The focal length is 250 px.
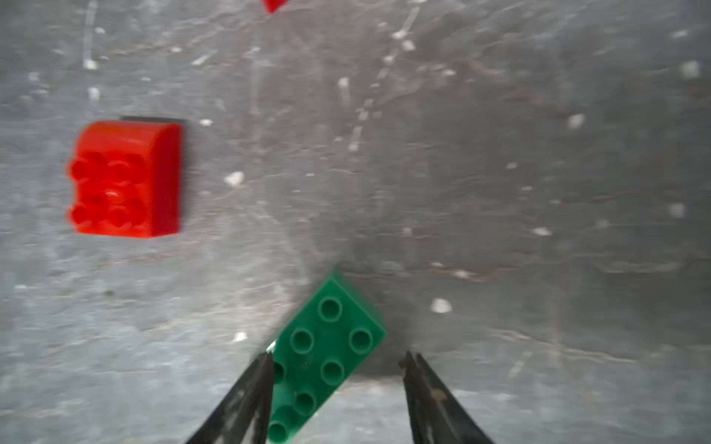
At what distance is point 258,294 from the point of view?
120 mm

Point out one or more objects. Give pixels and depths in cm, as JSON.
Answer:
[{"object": "green plate", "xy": [326, 345], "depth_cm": 9.7}]

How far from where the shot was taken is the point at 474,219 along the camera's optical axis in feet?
0.373

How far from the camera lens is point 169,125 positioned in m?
0.111

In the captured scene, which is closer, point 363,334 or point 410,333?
point 363,334

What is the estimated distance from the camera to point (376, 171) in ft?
0.374

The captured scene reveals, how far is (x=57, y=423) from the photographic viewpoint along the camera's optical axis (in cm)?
12.9

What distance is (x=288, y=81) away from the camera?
0.113 m

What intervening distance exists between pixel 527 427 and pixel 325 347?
0.354 ft

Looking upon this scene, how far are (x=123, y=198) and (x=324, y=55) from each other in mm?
101

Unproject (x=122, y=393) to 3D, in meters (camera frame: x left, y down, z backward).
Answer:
(0.111, 0.081, -0.126)

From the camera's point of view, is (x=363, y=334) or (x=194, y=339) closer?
(x=363, y=334)

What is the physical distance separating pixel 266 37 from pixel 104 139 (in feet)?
0.258

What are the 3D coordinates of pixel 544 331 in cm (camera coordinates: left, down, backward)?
(-9.4, 4.7, -11.6)

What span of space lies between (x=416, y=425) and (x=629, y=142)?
5.61 inches

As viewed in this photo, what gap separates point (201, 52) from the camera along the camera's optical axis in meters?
0.114

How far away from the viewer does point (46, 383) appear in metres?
0.127
